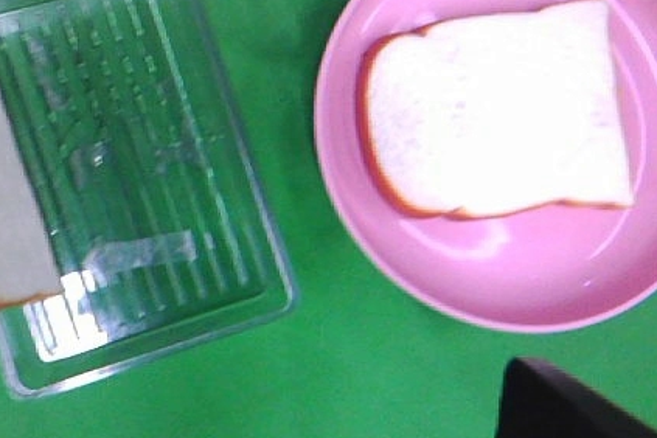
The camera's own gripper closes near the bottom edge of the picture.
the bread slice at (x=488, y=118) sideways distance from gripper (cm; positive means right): 12.8
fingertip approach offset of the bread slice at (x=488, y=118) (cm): 27.3
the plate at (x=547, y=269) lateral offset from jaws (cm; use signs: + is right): 16.5
